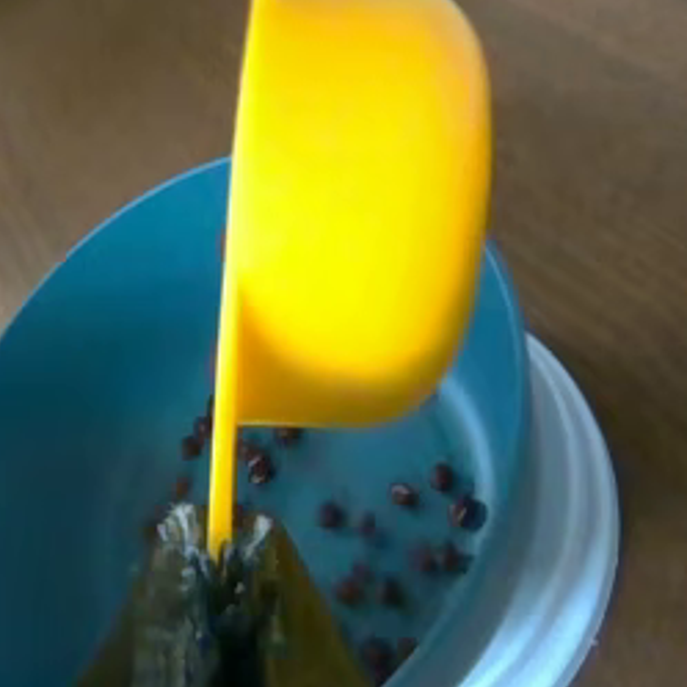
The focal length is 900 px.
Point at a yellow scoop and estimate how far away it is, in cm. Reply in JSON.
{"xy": [357, 227], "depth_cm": 10.1}
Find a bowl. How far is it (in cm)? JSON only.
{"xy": [62, 467], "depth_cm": 28.1}
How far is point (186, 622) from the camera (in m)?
0.068
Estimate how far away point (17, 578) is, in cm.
25.2
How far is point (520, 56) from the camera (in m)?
0.385
